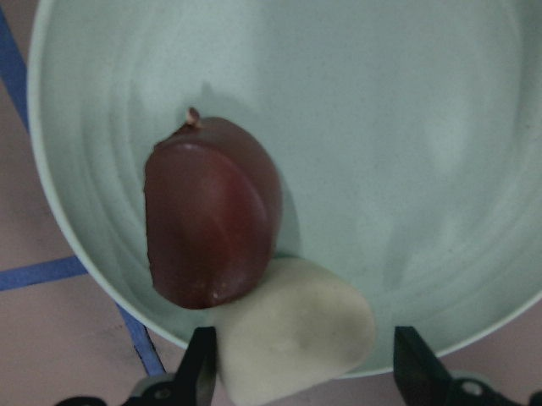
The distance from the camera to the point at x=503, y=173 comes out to 15.5 centimetres.
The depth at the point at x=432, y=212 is 16.2 centimetres.
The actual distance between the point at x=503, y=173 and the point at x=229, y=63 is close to 11.5 centimetres.
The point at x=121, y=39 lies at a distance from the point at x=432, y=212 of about 13.2 centimetres.
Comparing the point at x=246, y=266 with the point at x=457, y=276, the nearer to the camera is the point at x=246, y=266.
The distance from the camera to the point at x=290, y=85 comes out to 13.5 centimetres.
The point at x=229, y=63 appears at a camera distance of 13.1 centimetres.
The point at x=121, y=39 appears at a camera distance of 12.0 centimetres.
